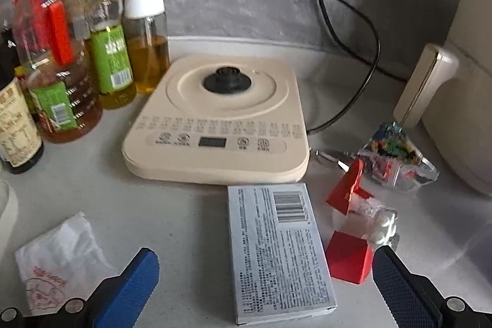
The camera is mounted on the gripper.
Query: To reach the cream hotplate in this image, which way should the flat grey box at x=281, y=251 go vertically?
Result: up
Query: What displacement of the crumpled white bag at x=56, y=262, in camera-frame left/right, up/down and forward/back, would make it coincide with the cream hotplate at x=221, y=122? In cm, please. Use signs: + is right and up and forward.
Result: 11.7, 11.8, 10.3
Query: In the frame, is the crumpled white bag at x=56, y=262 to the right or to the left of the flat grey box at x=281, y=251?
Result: left
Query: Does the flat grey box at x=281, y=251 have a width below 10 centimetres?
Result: Yep.
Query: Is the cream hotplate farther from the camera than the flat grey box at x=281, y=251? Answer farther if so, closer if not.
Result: farther
